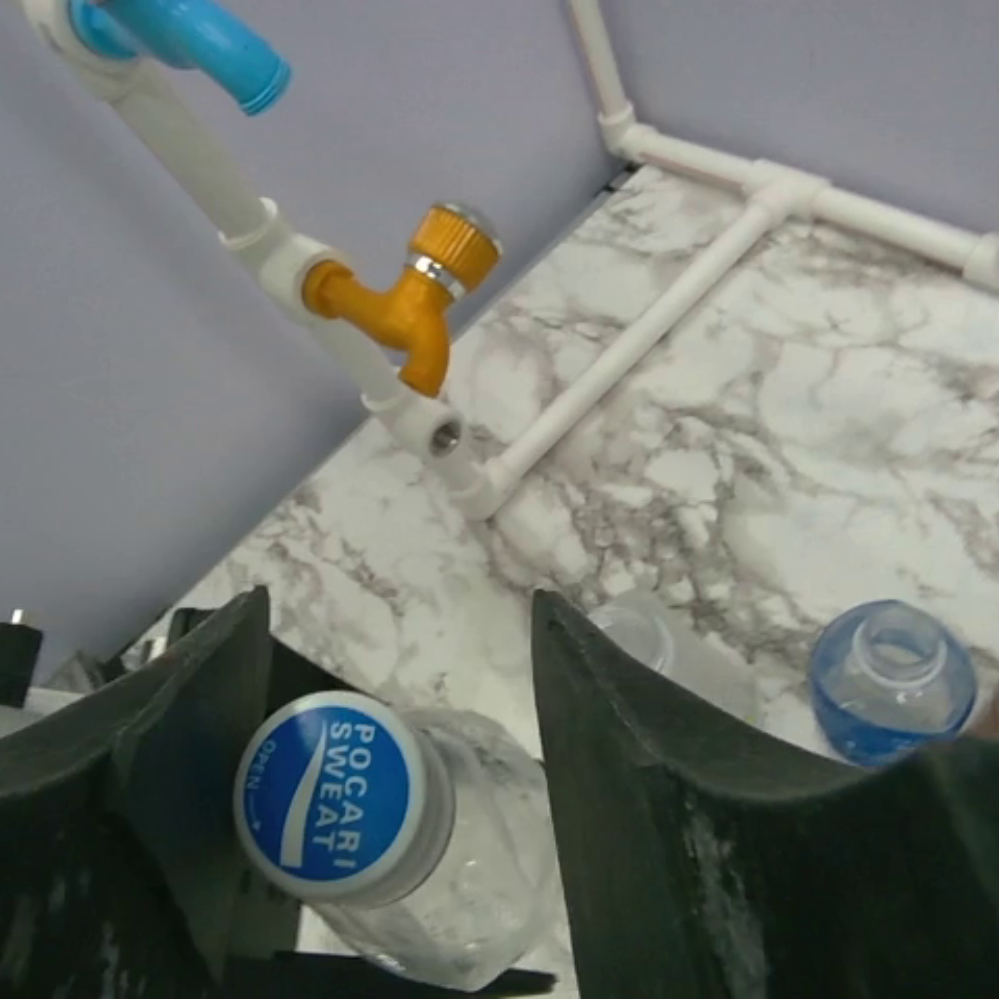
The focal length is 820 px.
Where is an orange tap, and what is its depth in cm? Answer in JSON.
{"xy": [452, 250], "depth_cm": 35.9}
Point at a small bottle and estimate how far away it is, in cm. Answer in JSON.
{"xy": [635, 623], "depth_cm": 33.7}
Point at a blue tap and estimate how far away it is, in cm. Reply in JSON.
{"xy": [184, 32], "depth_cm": 23.6}
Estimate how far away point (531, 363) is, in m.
0.720
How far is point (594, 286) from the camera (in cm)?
73.2
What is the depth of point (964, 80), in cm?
49.8
